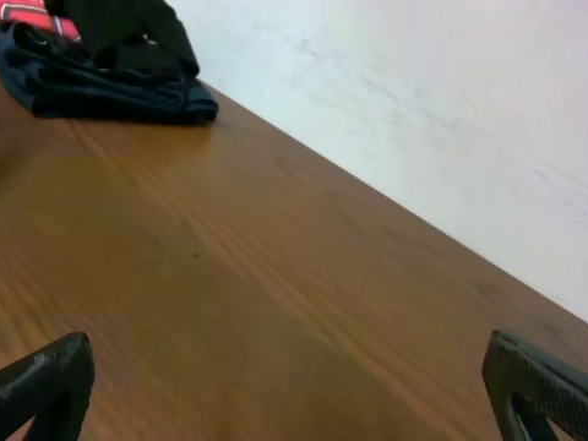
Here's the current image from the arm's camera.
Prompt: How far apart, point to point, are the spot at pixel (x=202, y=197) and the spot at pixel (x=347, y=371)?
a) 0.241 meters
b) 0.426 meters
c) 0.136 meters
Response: a

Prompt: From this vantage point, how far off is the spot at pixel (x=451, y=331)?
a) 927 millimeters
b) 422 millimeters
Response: b

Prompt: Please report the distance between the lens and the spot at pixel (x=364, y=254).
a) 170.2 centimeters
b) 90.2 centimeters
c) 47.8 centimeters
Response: c

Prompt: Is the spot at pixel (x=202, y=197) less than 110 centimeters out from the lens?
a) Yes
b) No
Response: a

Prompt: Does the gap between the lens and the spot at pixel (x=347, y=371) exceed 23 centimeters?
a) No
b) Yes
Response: b

